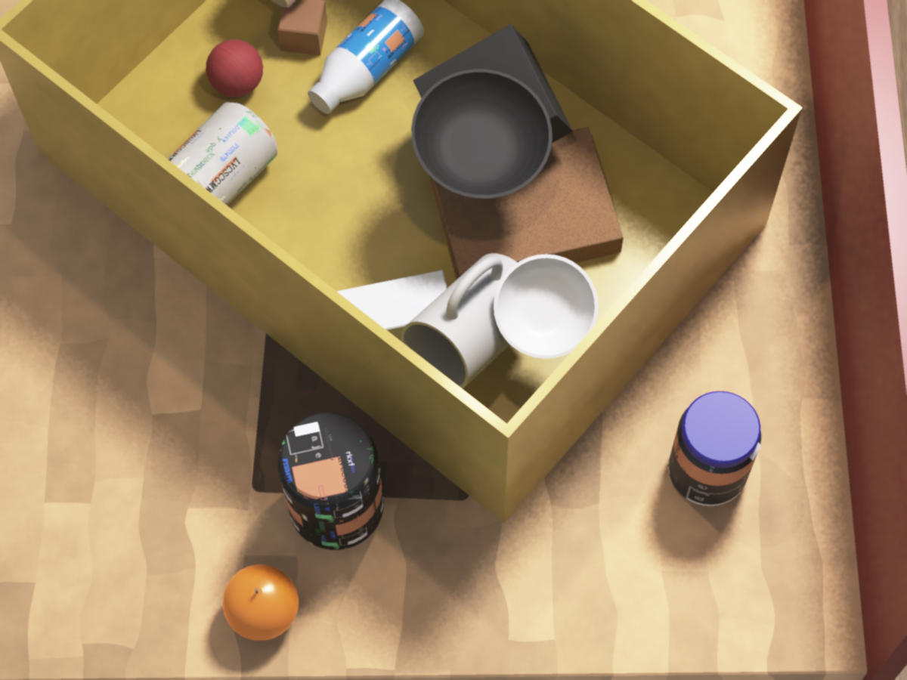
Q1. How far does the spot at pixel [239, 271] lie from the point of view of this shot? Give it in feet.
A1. 6 ft

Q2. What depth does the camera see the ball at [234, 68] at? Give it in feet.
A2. 6 ft

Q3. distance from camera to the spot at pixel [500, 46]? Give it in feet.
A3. 6 ft

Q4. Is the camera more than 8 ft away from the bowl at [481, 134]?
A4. no

